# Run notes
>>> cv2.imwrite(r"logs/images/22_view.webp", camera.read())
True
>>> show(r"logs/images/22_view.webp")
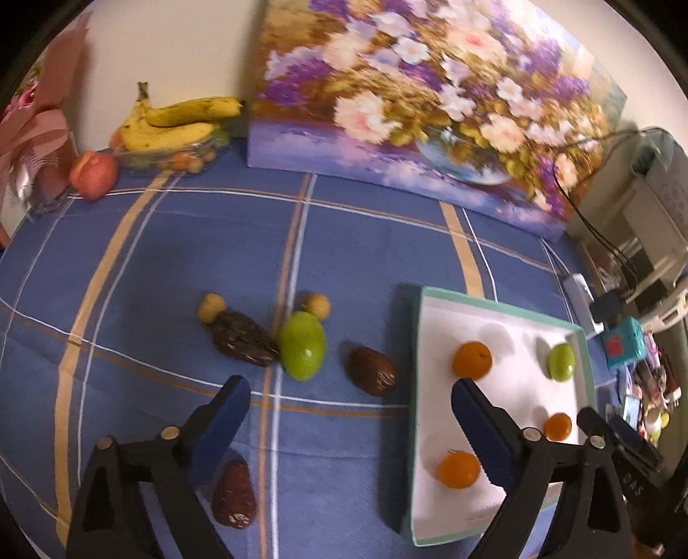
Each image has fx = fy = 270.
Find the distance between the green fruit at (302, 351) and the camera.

0.187 m

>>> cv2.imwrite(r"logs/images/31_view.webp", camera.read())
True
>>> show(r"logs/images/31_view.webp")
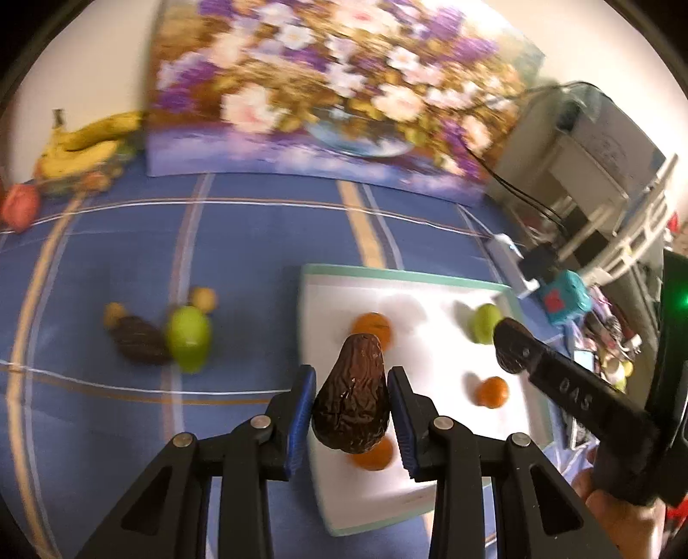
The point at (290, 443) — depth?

0.067 m

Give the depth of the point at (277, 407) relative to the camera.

0.082 m

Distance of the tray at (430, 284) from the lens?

0.293 m

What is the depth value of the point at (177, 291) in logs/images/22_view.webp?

0.214 m

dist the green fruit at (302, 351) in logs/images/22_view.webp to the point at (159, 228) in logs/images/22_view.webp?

0.228 m

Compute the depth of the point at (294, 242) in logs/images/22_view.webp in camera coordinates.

0.266 m

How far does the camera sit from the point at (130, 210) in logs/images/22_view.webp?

0.245 m

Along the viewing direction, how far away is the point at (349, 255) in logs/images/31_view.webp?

0.290 m

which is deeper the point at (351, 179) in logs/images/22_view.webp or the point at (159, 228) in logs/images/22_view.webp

the point at (351, 179) in logs/images/22_view.webp

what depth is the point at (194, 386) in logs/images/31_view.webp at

0.180 m

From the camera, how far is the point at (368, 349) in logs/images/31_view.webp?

0.113 m

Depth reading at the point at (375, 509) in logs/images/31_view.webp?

0.171 m

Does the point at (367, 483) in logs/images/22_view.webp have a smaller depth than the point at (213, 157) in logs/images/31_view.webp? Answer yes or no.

yes

